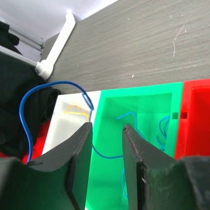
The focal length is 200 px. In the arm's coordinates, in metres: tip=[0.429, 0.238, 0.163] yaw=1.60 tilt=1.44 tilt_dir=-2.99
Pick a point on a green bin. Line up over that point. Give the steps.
Green bin: pixel (133, 89)
Where the gripper would land: (186, 160)
Gap right in the image ≈ -0.016 m
Gap up in the image ≈ 0.072 m
Image right, in the arm's axes = (cos(yaw), sin(yaw)) = (cos(1.60), sin(1.60)) = (-0.029, 1.000)
Image up, in the arm's axes = (-sin(yaw), cos(yaw)) = (-1.000, -0.029)
Move = gap right × image right + gap up × image up = -0.016 × (-0.029, 1.000) + 0.072 × (-1.000, -0.029) = (-0.072, -0.018) m
New position = tip + move = (0.429, 0.238) + (-0.072, -0.018) = (0.357, 0.220) m
Distance to move = √((-0.072)² + (-0.018)²) = 0.074 m
Lined up already (within 0.02 m)? 0.074 ≥ 0.02, so no
